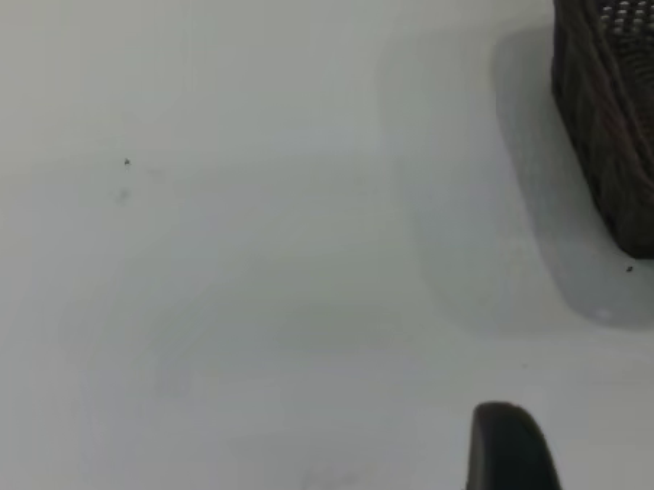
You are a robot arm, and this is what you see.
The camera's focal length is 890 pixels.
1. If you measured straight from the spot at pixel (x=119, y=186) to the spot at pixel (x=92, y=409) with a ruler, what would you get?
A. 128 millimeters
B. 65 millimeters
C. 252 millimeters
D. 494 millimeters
A. 128 millimeters
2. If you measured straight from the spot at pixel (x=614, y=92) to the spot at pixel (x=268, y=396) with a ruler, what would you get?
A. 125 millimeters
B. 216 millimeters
B. 216 millimeters
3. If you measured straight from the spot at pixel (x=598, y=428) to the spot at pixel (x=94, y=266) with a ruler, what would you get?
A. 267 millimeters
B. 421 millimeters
A. 267 millimeters
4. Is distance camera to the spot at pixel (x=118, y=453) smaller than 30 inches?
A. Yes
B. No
A. Yes
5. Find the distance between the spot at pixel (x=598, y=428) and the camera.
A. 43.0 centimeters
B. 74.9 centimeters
A. 43.0 centimeters
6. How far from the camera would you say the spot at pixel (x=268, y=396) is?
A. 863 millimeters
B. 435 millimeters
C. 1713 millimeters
B. 435 millimeters
